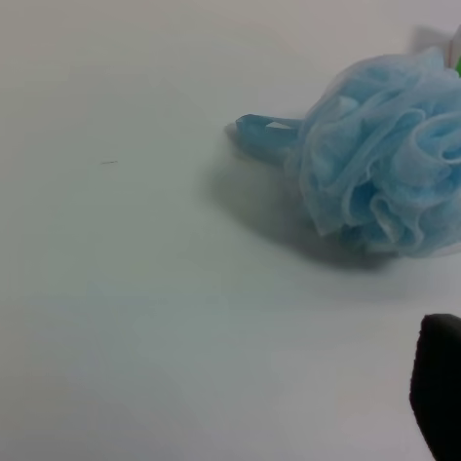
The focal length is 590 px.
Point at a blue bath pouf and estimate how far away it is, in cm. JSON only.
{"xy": [383, 154], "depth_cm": 34.0}
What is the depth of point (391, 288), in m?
0.409
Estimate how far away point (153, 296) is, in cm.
39.6
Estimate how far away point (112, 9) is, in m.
0.552
